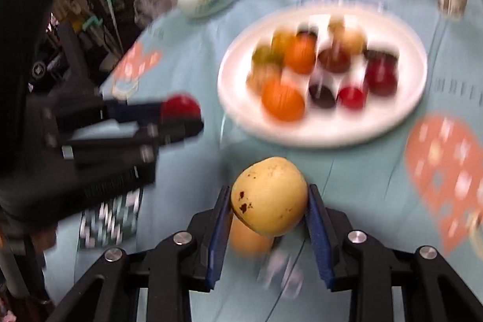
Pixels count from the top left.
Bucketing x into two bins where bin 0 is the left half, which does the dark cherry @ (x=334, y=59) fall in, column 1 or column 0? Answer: column 1
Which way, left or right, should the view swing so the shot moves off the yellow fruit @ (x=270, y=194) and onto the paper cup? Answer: right
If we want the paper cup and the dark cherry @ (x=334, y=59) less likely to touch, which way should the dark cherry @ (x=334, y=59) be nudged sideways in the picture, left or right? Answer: left
